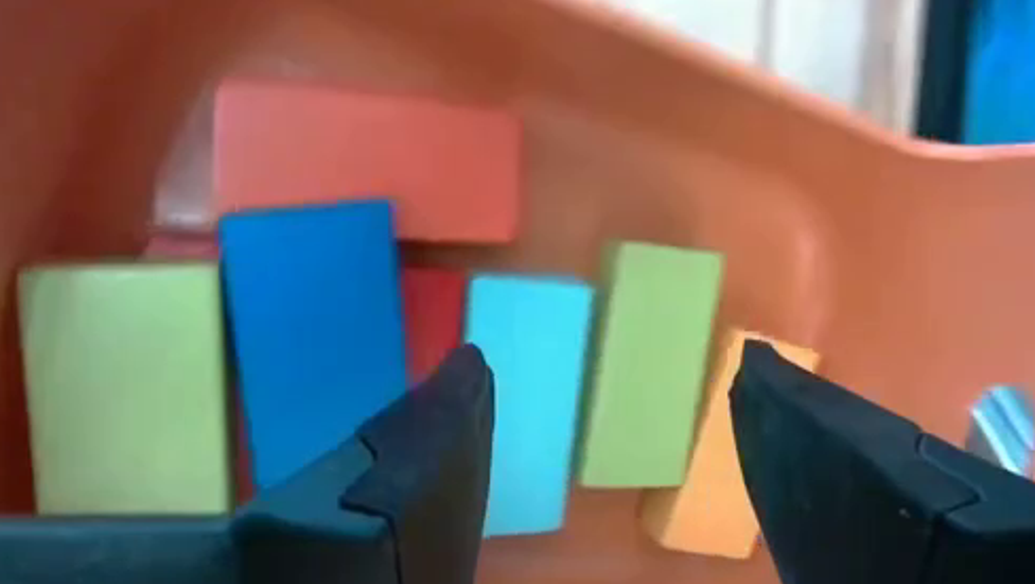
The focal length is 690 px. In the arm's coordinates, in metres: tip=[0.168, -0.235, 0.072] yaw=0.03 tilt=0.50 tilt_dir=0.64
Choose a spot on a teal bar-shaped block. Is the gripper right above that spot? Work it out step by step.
Teal bar-shaped block: pixel (529, 311)
Going straight down, the gripper lands at: (521, 341)
Gap right in the image ≈ 0.001 m
Gap up in the image ≈ 0.007 m
Image right, in the arm's axes = (cos(yaw), sin(yaw)) = (cos(0.03), sin(0.03)) = (1.000, 0.030)
Image up, in the arm's axes = (-sin(yaw), cos(yaw)) = (-0.030, 1.000)
Move = gap right × image right + gap up × image up = 0.001 × (1.000, 0.030) + 0.007 × (-0.030, 1.000) = (0.001, 0.007) m
Goal = tip + move = (0.168, -0.235) + (0.001, 0.007) = (0.169, -0.228) m
Distance to move = √(0.001² + 0.007²) = 0.007 m
Lined up (within 0.02 m)? 0.007 < 0.02, so yes
